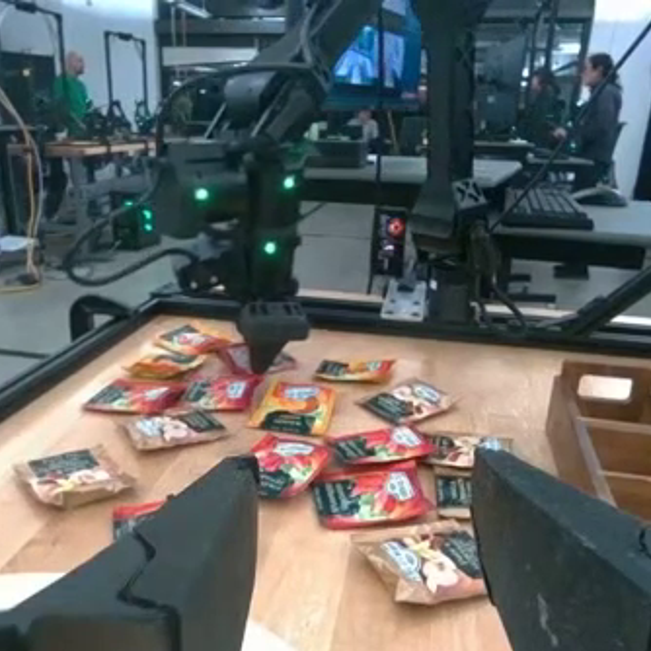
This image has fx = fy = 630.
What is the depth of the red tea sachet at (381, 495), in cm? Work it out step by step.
Actual size ≈ 7.2 cm
Edges: (317, 506), (420, 489)
Size in the image = √((420 - 317)² + (506 - 489)²) = 104 px
Distance = focal length · actual size / size in the image = 630 · 7.2 / 104 = 43.6 cm
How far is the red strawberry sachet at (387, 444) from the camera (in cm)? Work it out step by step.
Actual size ≈ 7.0 cm
Edges: (335, 452), (426, 439)
Size in the image = √((426 - 335)² + (452 - 439)²) = 92 px
Distance = focal length · actual size / size in the image = 630 · 7.0 / 92 = 47.9 cm
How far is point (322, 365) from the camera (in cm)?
65.0
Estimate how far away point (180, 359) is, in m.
0.646
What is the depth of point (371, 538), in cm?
37.9
